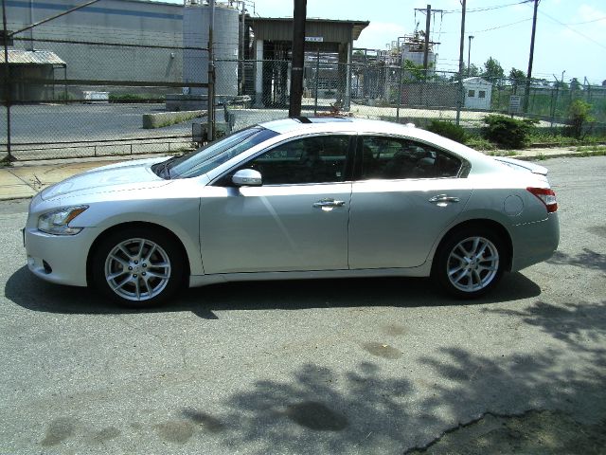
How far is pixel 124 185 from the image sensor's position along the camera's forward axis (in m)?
5.27

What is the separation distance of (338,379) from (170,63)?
49.6 m

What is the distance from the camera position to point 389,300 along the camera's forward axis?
5750mm

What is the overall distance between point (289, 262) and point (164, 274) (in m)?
1.04

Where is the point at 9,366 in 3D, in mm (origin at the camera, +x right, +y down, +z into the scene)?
(-1931, 914, 4156)

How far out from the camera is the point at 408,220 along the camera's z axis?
5480 mm

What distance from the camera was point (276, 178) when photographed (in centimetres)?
538

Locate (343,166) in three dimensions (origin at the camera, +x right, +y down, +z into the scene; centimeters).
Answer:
(35, -53, 550)

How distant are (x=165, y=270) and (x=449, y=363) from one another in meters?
2.37

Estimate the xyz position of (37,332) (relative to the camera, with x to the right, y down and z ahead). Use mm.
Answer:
(-1984, 781, 4711)

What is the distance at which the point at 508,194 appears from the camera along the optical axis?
5.68m

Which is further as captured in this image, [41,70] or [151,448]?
[41,70]

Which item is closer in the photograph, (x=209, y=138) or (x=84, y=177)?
(x=84, y=177)

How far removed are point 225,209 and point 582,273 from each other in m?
3.98

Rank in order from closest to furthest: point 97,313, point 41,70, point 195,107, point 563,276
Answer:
1. point 97,313
2. point 563,276
3. point 195,107
4. point 41,70

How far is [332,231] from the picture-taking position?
536cm

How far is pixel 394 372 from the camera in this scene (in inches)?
170

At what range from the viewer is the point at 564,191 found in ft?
38.0

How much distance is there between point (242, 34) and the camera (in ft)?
131

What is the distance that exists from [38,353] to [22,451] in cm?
122

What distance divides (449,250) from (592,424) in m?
2.17

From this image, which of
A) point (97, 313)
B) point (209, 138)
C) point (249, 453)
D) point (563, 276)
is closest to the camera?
point (249, 453)

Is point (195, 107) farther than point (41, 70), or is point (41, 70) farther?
point (41, 70)
